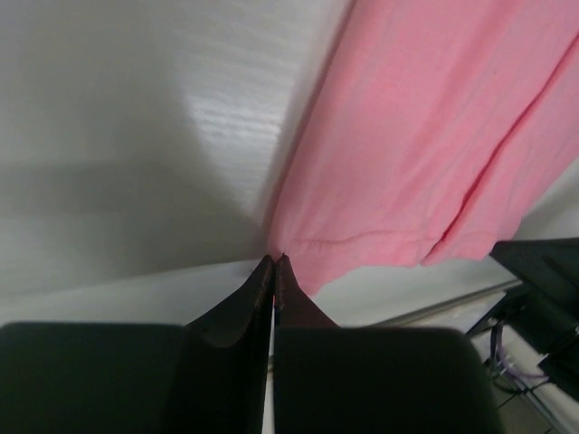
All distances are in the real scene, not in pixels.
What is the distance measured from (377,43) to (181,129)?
0.064m

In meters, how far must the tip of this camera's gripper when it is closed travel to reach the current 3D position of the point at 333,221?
0.030

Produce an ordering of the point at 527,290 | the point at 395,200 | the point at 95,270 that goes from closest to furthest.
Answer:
1. the point at 95,270
2. the point at 395,200
3. the point at 527,290

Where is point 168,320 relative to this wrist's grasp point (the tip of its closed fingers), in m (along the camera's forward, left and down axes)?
(0.001, 0.045, 0.026)

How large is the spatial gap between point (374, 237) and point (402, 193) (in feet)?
0.091

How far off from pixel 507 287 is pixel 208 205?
1.340 ft

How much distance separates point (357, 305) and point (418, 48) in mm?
166

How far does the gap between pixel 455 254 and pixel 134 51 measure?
0.234 metres

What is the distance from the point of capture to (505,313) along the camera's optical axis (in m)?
0.457

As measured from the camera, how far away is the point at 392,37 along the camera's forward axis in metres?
0.109

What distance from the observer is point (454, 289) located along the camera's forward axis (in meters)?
0.324

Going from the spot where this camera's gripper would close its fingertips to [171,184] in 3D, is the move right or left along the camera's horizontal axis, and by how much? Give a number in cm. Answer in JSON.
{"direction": "left", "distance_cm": 3.0}

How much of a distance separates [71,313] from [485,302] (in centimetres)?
39.4

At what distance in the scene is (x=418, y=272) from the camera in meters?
0.252

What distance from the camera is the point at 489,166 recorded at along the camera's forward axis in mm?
197

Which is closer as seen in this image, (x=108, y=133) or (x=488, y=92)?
(x=108, y=133)

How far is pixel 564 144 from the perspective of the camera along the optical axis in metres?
0.224

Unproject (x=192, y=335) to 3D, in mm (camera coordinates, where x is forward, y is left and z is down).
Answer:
(37, 10, 12)

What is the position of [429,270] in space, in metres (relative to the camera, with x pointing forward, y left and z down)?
(0.261, -0.103, 0.037)

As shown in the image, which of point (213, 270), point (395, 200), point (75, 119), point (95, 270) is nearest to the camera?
point (75, 119)

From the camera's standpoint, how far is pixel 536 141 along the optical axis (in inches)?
7.98

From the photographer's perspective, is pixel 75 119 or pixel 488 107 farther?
pixel 488 107

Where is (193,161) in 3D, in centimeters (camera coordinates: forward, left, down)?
(10.6, 2.9, -1.8)

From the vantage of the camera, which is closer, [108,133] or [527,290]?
[108,133]

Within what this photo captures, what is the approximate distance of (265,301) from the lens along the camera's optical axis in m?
0.095

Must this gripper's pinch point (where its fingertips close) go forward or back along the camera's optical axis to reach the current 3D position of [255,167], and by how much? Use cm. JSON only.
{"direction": "back", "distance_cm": 3.0}

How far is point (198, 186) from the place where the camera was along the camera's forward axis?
113 mm
